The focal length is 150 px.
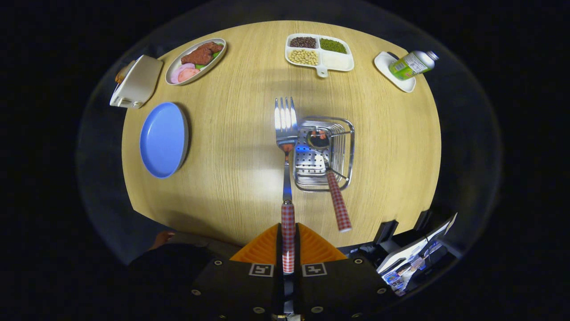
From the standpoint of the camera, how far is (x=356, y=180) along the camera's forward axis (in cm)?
27.5

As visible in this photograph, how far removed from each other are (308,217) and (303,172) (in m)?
0.117

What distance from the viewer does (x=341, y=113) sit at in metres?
0.255

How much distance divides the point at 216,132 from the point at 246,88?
122 millimetres

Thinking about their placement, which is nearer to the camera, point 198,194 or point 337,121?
point 337,121

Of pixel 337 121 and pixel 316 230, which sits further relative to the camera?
pixel 316 230

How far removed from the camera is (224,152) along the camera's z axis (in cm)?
27.7

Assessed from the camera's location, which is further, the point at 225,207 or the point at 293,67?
the point at 225,207

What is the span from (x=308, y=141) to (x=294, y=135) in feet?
0.344

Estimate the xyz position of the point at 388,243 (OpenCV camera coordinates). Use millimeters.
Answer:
(600, 535, 605)

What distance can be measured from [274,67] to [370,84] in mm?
215

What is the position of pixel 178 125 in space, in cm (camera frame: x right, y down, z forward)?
(-26.0, -10.9, 26.0)

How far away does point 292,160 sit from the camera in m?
0.267

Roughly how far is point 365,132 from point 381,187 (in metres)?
0.142

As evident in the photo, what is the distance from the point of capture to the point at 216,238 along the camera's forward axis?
1.046 ft

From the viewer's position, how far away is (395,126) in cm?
25.1

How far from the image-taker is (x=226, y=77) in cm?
25.1

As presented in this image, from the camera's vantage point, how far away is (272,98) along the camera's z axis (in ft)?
0.842

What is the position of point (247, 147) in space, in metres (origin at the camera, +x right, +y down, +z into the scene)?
(-0.080, -0.041, 0.274)

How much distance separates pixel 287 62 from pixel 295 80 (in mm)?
66

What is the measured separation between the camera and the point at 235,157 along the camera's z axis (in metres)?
0.278
